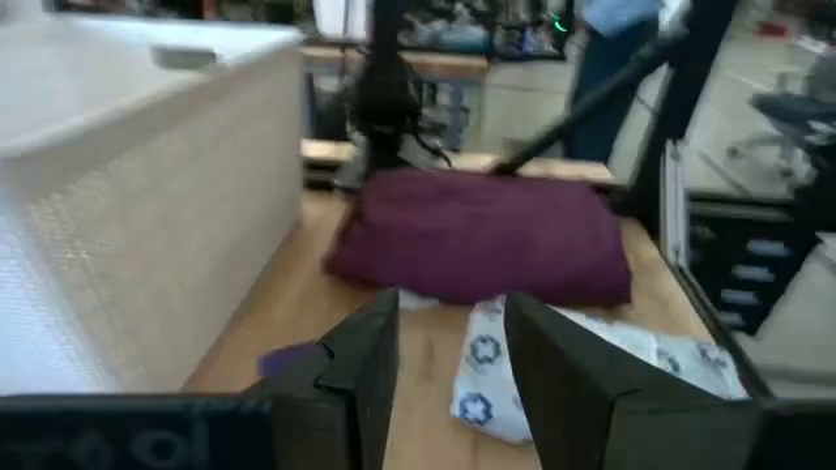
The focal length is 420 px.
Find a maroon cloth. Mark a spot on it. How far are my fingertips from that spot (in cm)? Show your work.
Where the fingertips would meet: pixel (460, 312), depth ≈ 11.0 cm
Maroon cloth: pixel (463, 236), depth ≈ 42.7 cm
Forward = object depth - fingertip depth = 42.7 - 11.0 = 31.7 cm
Right of the fingertips ≈ 3.2 cm
Down from the fingertips ≈ -2.1 cm
Straight-line distance = √(forward² + right² + down²) = √(31.7² + 3.2² + (-2.1)²) = 31.9 cm
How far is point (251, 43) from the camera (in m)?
0.469
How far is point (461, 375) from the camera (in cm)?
30.7
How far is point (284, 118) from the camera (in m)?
0.437
